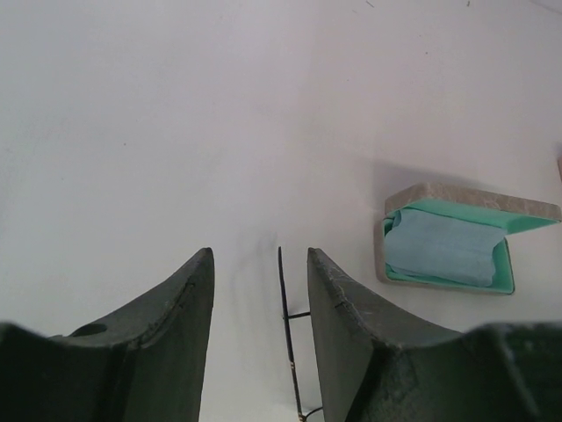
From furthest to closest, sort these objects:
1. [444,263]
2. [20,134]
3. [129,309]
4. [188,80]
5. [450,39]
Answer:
[450,39] → [444,263] → [188,80] → [20,134] → [129,309]

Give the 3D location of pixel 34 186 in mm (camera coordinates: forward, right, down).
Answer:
(298, -201, -20)

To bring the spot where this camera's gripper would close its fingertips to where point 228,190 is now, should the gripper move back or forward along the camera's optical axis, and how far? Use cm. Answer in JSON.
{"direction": "forward", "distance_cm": 20.4}

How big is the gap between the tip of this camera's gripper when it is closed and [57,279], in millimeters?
214

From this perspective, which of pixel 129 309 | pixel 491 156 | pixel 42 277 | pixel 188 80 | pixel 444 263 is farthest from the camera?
pixel 491 156

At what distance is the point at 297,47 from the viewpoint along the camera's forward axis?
43.7cm

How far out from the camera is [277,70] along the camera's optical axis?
1.369 feet

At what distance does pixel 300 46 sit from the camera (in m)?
0.44

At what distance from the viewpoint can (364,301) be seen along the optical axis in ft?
0.30

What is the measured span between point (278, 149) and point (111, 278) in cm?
19.7

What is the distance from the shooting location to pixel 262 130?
38.6cm

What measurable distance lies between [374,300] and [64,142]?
1.039 ft

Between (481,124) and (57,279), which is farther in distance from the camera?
(481,124)

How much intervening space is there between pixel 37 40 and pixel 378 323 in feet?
1.31

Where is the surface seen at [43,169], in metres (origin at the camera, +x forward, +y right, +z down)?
(0.305, -0.197, -0.035)

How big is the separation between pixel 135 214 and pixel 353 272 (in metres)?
0.21

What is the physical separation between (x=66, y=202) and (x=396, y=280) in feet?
1.00

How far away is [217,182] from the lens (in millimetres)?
352

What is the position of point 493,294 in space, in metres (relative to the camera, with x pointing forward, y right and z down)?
(0.412, 0.228, 0.089)

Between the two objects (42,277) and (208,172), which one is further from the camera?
(208,172)

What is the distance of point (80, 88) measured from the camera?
337 mm

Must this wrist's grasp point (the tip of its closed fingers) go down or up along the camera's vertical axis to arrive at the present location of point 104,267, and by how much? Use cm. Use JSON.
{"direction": "down", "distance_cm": 2.7}

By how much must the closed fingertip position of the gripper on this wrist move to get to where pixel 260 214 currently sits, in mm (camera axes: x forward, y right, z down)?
(208, -11, -16)

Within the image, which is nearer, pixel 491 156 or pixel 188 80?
pixel 188 80

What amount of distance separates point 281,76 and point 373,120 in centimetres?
11.6

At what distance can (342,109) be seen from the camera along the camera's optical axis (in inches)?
16.87

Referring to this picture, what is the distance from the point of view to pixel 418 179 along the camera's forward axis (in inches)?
17.01
